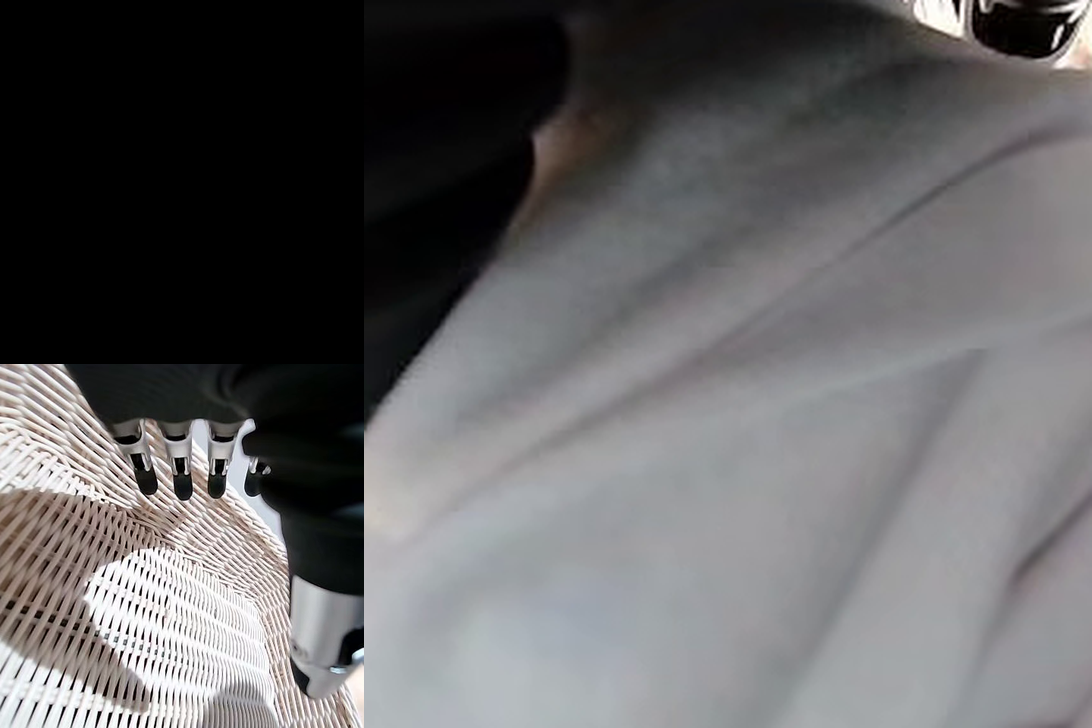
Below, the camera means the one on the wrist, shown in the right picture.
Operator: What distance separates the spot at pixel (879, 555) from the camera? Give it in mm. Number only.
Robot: 72
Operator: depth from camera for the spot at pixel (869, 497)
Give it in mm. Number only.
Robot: 72
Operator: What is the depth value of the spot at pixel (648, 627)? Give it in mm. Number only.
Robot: 68
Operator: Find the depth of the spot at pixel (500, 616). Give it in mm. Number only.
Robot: 69
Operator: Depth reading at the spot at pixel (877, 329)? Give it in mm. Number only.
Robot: 73
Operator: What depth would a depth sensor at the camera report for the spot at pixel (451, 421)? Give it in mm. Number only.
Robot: 71
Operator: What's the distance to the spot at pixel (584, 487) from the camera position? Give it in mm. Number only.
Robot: 70
